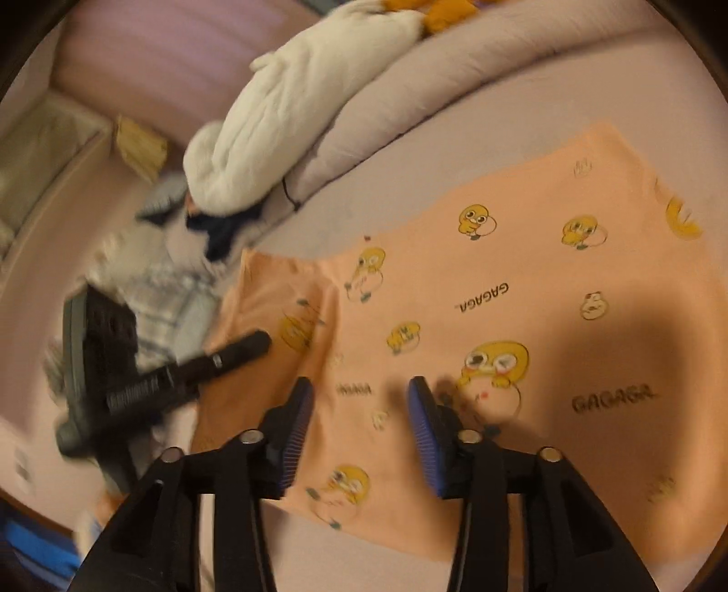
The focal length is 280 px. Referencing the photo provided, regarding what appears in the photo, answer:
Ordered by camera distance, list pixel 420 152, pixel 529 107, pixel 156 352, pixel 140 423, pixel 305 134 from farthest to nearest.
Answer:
1. pixel 156 352
2. pixel 305 134
3. pixel 420 152
4. pixel 529 107
5. pixel 140 423

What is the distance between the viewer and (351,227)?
13.12 inches

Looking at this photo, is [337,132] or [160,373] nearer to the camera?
[160,373]

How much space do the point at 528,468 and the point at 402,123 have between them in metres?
0.40

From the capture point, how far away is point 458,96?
26.7 cm

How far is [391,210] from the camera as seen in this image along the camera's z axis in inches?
11.20

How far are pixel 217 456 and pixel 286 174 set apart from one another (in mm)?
526

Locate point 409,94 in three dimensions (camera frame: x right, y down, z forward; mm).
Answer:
(61, -288, 284)

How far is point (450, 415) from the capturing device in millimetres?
100

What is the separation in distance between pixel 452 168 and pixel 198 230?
2.053ft

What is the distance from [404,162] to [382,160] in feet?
0.20

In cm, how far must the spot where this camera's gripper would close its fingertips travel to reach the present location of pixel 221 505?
8.6

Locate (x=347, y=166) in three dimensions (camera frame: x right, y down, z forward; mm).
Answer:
(-25, -238, 415)

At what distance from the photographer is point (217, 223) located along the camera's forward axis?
594mm

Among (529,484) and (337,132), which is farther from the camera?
(337,132)

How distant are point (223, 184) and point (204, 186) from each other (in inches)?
2.02

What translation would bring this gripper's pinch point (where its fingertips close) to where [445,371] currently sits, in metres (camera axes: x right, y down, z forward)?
(0.045, -0.003, 0.021)

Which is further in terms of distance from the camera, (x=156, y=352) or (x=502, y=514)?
(x=156, y=352)

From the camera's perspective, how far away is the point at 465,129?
248 millimetres

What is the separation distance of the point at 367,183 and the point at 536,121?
0.23 metres

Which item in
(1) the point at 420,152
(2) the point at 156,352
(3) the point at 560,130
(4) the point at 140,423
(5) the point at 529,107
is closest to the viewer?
(4) the point at 140,423

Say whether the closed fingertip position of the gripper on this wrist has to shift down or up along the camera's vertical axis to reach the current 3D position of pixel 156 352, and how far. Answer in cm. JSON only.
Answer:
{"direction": "down", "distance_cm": 8.1}

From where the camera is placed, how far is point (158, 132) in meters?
0.93

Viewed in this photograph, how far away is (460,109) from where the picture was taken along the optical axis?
0.27m

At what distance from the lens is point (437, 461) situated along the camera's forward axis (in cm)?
7.9

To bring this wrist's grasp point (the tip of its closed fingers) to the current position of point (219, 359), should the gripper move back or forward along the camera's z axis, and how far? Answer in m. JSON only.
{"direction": "forward", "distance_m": 0.034}

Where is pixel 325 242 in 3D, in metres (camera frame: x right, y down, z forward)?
(-0.051, -0.095, 0.369)
